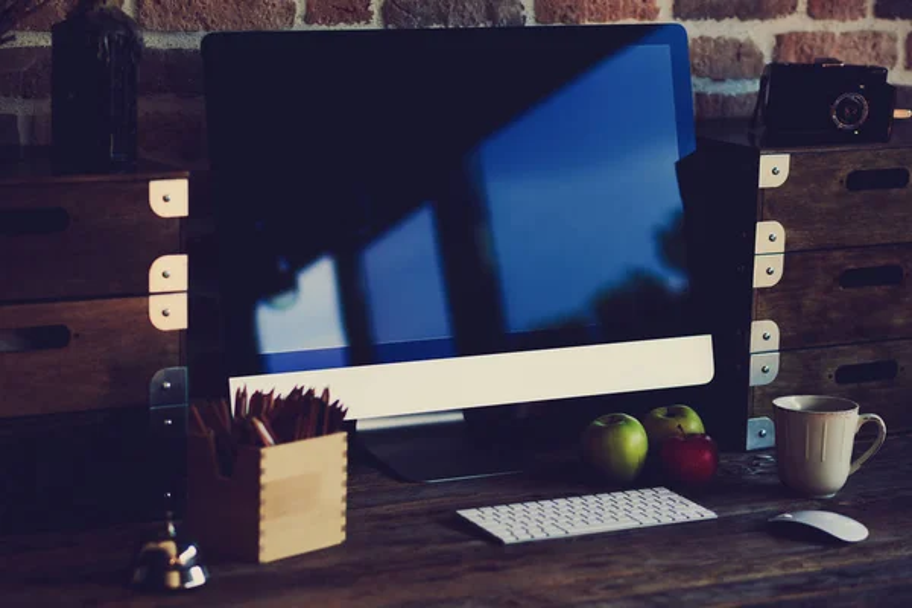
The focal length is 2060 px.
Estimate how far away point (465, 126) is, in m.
2.500
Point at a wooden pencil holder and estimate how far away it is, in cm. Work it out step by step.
Pixel: (268, 499)
Edge pixels: (187, 509), (345, 488)
Span in the image = sqrt((345 - 187)^2 + (509 - 488)^2) = 159 px
Physical span: about 17.3 cm
Distance = focal length * physical span / span in the image = 2060 * 17.3 / 159 = 224.1 cm
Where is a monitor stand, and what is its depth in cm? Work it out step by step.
Pixel: (438, 447)
Edge pixels: (356, 437), (525, 459)
Span in the image = sqrt((525 - 356)^2 + (459 - 437)^2) = 170 px
Physical span: about 21.3 cm
Distance = focal length * physical span / span in the image = 2060 * 21.3 / 170 = 258.1 cm
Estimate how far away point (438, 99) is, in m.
2.487
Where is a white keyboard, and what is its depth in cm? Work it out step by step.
Pixel: (585, 516)
Edge pixels: (461, 516), (713, 513)
Span in the image = sqrt((713 - 461)^2 + (516 - 513)^2) = 252 px
Physical span: about 28.8 cm
Distance = focal length * physical span / span in the image = 2060 * 28.8 / 252 = 235.4 cm
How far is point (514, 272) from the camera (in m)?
2.520
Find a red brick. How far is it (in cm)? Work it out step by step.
Pixel: (838, 47)
Edge pixels: (775, 46), (896, 49)
Span in the image = sqrt((896 - 775)^2 + (49 - 46)^2) = 121 px
Physical span: about 17.4 cm
Distance = focal length * physical span / span in the image = 2060 * 17.4 / 121 = 296.2 cm
